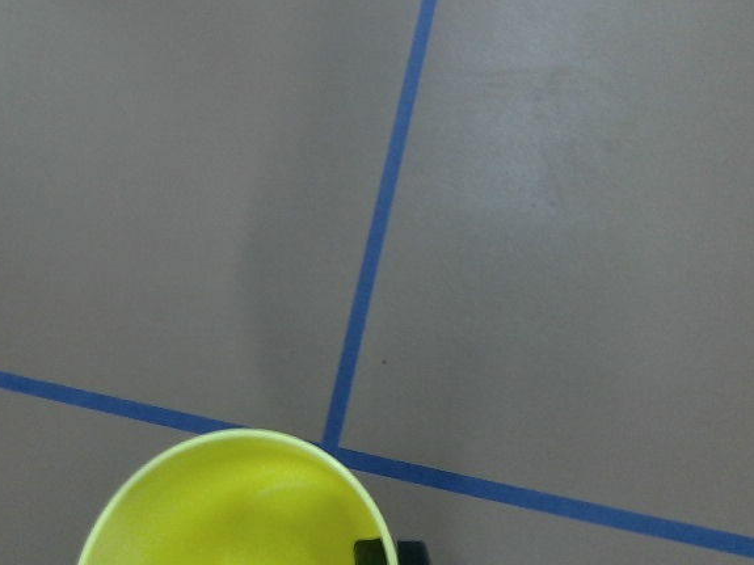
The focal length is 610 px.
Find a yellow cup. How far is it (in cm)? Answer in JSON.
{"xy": [231, 496], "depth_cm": 19.9}
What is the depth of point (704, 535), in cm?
31.1
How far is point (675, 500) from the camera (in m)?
0.316
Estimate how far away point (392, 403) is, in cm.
33.6
